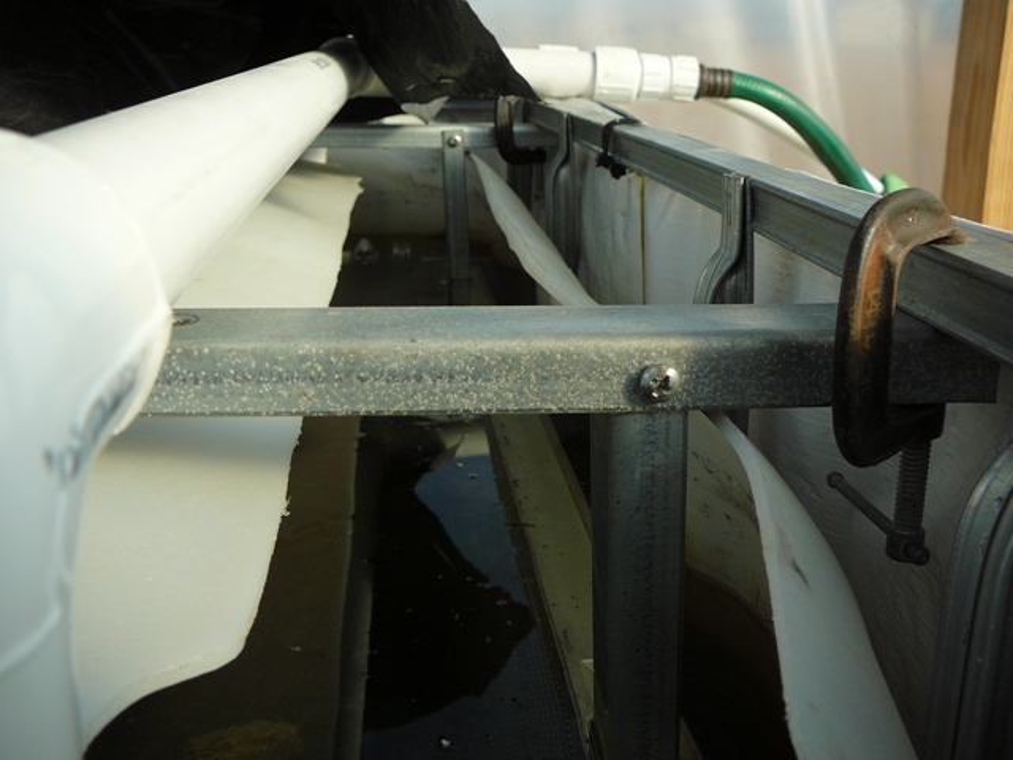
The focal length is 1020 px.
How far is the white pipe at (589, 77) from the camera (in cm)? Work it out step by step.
Edge pixels: (514, 68), (699, 68)
Actual size ≈ 19.3 cm
Size in pixels = 699 − 514 = 185 px
Distance = focal length × actual size / size in pixels = 1020 × 19.3 / 185 = 106.4 cm
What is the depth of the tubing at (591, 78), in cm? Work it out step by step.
Edge pixels: (513, 67), (700, 67)
Actual size ≈ 19.5 cm
Size in pixels = 700 − 513 = 187 px
Distance = focal length × actual size / size in pixels = 1020 × 19.5 / 187 = 106.4 cm
